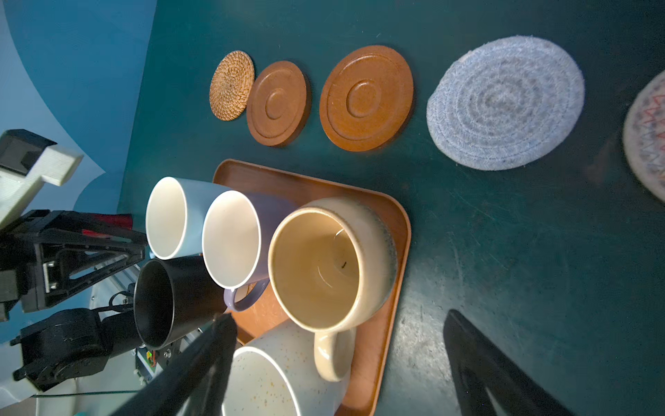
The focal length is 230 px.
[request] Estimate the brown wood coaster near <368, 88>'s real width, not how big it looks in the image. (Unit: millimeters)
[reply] 107
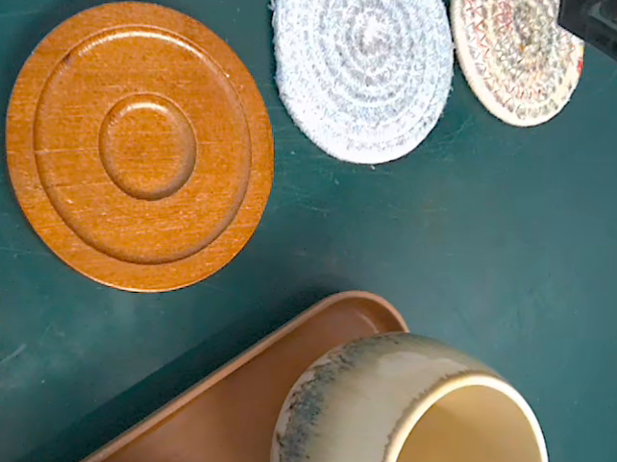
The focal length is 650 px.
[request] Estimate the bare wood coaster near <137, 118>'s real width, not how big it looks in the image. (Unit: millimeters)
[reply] 107
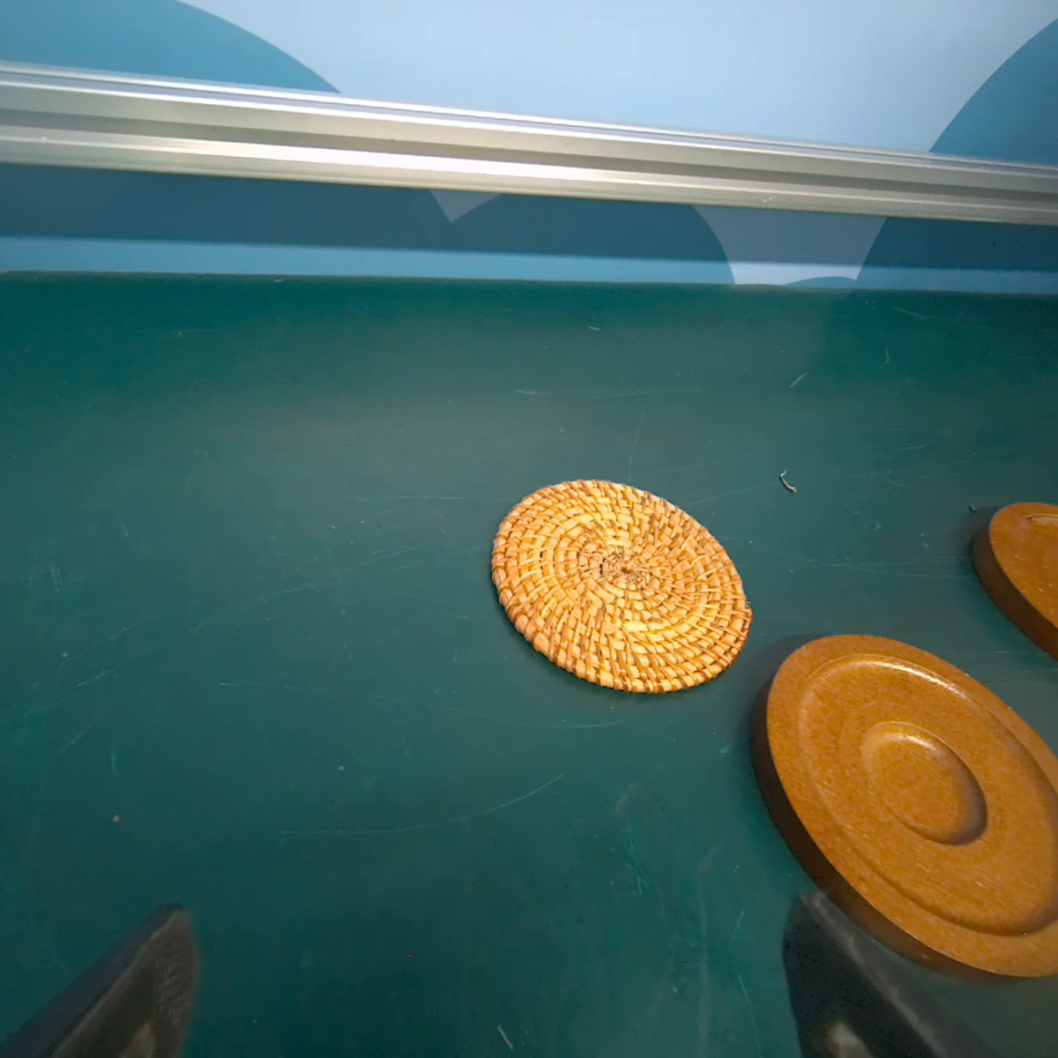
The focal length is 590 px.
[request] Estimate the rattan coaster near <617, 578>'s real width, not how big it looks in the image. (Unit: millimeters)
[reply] 100
